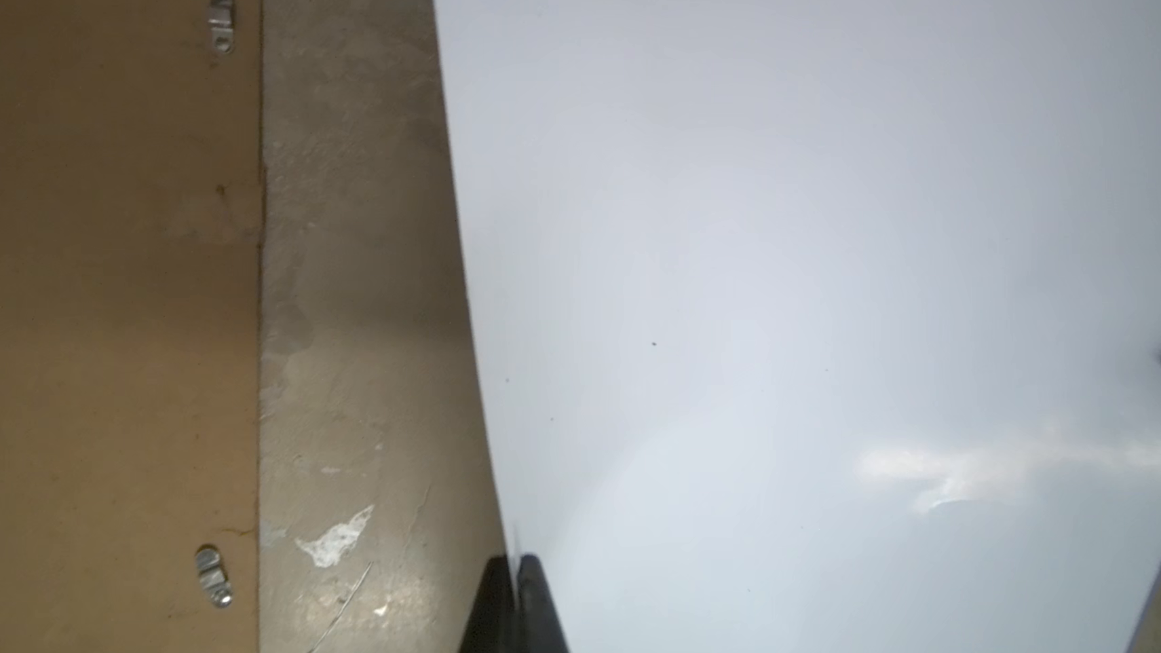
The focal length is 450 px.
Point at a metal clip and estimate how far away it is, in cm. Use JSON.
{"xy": [214, 580], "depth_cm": 17.6}
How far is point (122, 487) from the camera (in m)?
0.168
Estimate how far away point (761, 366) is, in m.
0.115
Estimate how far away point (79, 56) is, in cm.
16.6
